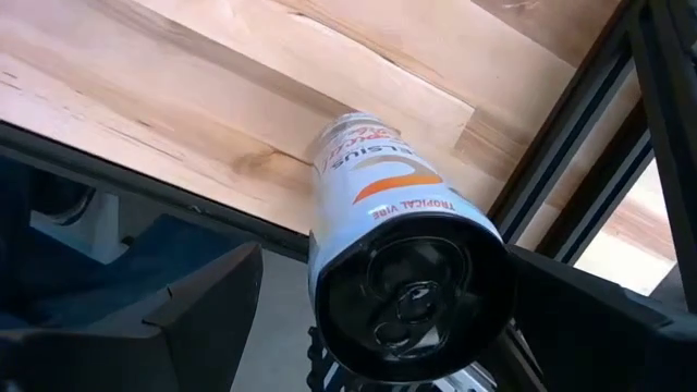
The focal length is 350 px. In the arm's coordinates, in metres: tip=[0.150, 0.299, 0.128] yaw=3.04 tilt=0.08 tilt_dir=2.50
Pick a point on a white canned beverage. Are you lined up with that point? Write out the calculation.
White canned beverage: at (398, 261)
Going straight down, the gripper lands at: (388, 255)
Error right in the image ≈ 0.000 m
Error up in the image ≈ 0.005 m
Image right, in the arm's axes = (cos(yaw), sin(yaw)) = (cos(3.04), sin(3.04)) = (-0.995, 0.101)
Image up, in the arm's axes = (-sin(yaw), cos(yaw)) = (-0.101, -0.995)
Move = error right × image right + error up × image up = 0.000 × (-0.995, 0.101) + 0.005 × (-0.101, -0.995) = (-0.001, -0.005) m
Goal = tip + move = (0.150, 0.299) + (-0.001, -0.005) = (0.149, 0.294) m
Distance to move = √((-0.001)² + (-0.005)²) = 0.005 m
Lined up (within 0.02 m)? 0.005 < 0.02, so yes
